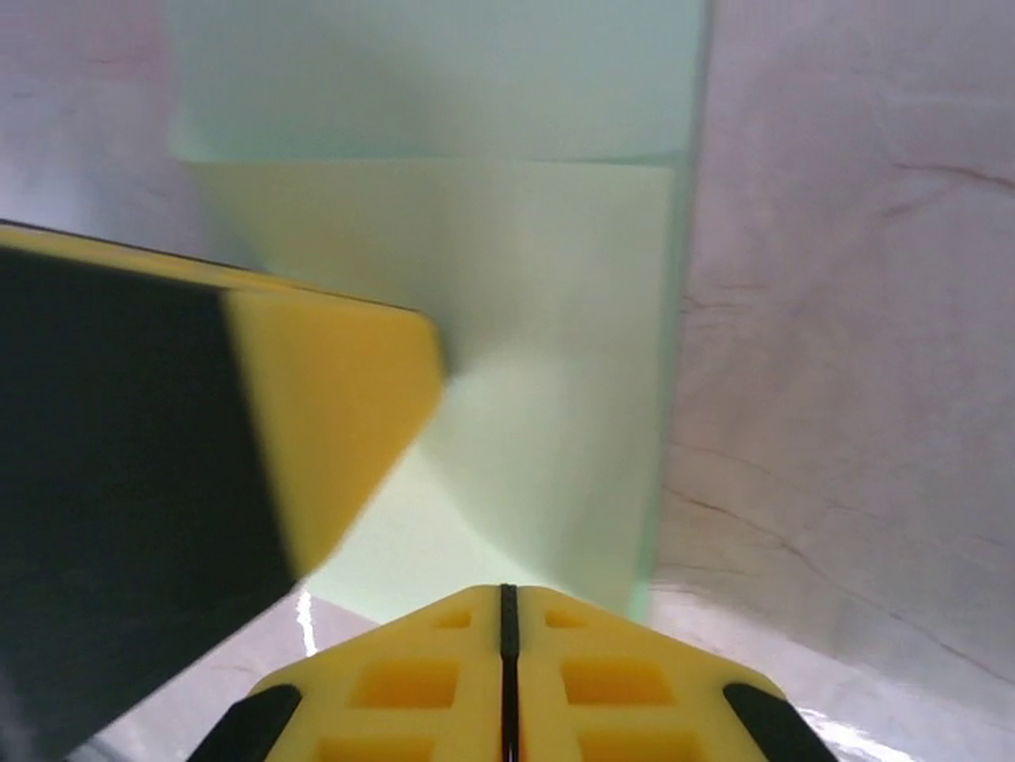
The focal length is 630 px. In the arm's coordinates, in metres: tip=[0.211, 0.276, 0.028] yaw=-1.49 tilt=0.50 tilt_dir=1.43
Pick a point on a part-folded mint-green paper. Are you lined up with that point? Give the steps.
Part-folded mint-green paper: pixel (473, 162)
Where the gripper would land: (558, 553)
Gap right in the image ≈ -0.014 m
Gap up in the image ≈ 0.064 m
Image right, in the arm's axes = (cos(yaw), sin(yaw)) = (cos(-1.49), sin(-1.49)) = (0.081, -0.997)
Image up, in the arm's axes = (-sin(yaw), cos(yaw)) = (0.997, 0.081)
Move = gap right · image right + gap up · image up = -0.014 · (0.081, -0.997) + 0.064 · (0.997, 0.081) = (0.063, 0.019) m
New position = tip + move = (0.211, 0.276) + (0.063, 0.019) = (0.274, 0.295) m
Length of the move = √(0.063² + 0.019²) = 0.066 m
Lined up (within 0.02 m)? 0.066 ≥ 0.02, so no
